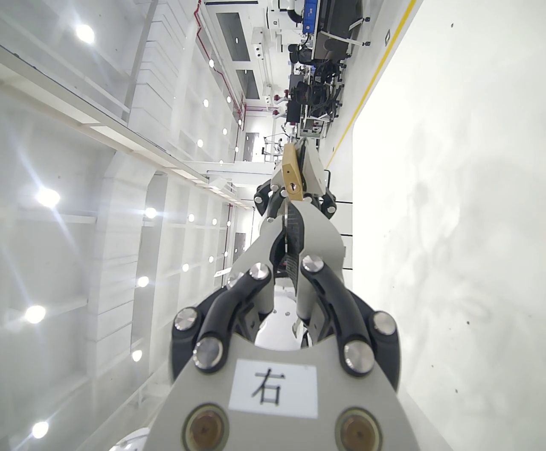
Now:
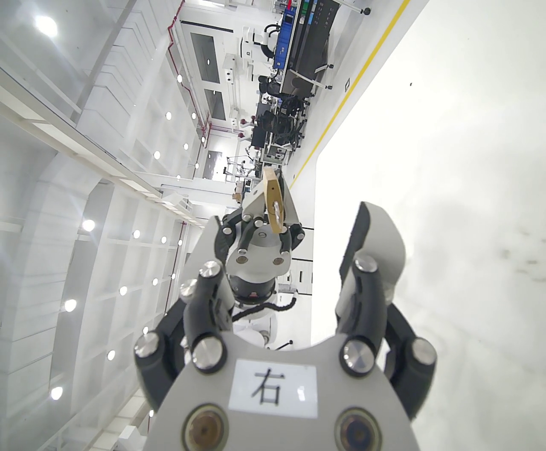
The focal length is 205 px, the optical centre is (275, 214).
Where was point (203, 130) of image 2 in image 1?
[239, 112]
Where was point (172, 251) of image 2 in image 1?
[223, 231]
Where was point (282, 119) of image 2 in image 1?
[316, 89]
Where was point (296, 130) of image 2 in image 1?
[332, 98]
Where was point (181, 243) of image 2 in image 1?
[230, 224]
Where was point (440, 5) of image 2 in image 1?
out of view
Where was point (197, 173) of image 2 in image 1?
[237, 156]
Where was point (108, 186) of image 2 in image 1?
[163, 177]
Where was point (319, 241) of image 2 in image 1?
[358, 215]
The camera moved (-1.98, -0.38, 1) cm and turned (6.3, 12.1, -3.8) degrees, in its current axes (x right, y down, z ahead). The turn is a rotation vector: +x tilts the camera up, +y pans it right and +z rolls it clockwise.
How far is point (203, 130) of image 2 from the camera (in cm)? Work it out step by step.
Match in image 1: (239, 112)
Lens distortion: small
With the camera's turn undone = (239, 112) rotated by (-6.3, -12.1, 3.8) degrees = (201, 130)
Parallax in x = 201 - 203 = -2 px, too small to triangulate
Depth ≈ 753.3 cm
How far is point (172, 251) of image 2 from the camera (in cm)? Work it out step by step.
Match in image 1: (223, 231)
Lens distortion: small
With the camera's turn undone = (223, 231) rotated by (-6.3, -12.1, 3.8) degrees = (170, 251)
Parallax in x = 170 - 172 = -2 px, too small to triangulate
Depth ≈ 700.0 cm
